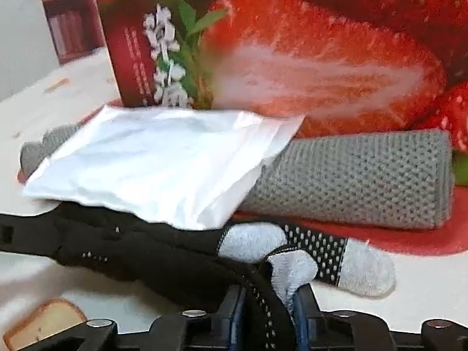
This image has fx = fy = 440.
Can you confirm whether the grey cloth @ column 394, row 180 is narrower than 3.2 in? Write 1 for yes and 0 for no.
1

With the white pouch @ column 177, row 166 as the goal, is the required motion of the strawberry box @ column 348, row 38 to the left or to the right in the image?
Left

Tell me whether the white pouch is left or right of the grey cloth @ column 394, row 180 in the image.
Left

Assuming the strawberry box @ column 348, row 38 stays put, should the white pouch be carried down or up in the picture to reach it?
Up

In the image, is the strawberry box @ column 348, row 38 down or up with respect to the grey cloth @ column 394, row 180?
Up

